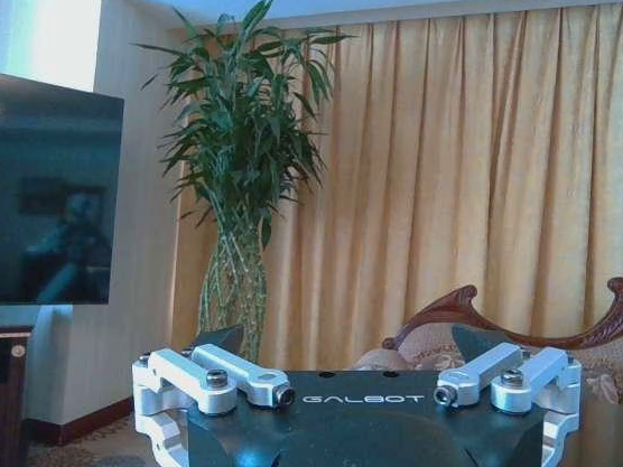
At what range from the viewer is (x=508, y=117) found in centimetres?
230.7

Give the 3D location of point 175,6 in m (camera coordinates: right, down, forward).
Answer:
(-0.754, -1.262, 2.451)

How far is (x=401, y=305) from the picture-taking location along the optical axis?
2.429 m

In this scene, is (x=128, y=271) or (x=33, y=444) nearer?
(x=33, y=444)

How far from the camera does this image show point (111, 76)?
2.297 meters

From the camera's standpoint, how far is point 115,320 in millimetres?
2444

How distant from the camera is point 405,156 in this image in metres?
2.474

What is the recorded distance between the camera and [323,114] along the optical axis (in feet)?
8.629

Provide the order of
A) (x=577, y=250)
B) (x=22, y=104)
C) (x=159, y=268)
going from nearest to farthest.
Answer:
(x=22, y=104) < (x=577, y=250) < (x=159, y=268)

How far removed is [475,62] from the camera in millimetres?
2375

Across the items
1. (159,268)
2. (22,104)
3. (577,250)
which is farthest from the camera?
(159,268)

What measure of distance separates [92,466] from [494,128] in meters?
2.547

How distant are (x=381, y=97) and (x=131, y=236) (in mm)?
1628

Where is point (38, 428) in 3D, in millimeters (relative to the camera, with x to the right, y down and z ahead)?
(-1320, 944, 2173)

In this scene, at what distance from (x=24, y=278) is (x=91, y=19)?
129.7 centimetres

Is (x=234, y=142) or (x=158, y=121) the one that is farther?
(x=158, y=121)

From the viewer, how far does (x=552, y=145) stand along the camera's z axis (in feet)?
7.366

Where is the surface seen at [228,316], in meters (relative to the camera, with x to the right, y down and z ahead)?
(-0.374, 0.373, 2.001)

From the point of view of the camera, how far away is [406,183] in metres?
2.463

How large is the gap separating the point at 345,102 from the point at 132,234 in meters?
1.443

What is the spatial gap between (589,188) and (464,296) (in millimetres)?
958

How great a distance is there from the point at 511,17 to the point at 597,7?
0.412 meters

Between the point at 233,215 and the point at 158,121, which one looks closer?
the point at 233,215
